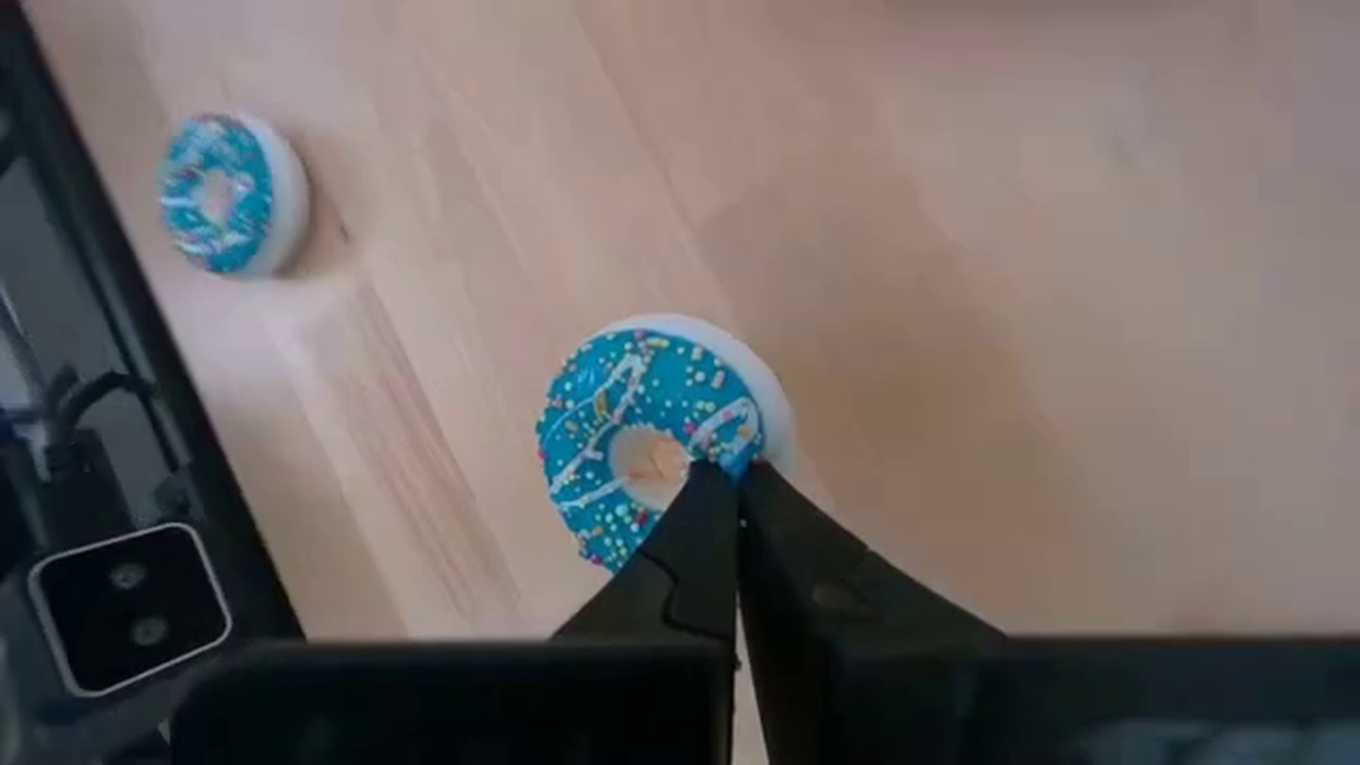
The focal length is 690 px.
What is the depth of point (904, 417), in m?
0.15
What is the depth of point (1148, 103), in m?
0.13
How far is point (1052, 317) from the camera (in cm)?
13.7
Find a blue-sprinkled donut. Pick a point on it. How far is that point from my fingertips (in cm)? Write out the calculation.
Where the fingertips would meet: pixel (742, 500), depth ≈ 10.9 cm
Blue-sprinkled donut: pixel (234, 179), depth ≈ 19.8 cm
Forward = object depth - fingertip depth = 19.8 - 10.9 = 8.9 cm
Right of the fingertips ≈ -13.8 cm
Down from the fingertips ≈ -7.7 cm
Distance = √(forward² + right² + down²) = √(8.9² + (-13.8)² + (-7.7)²) = 18.1 cm
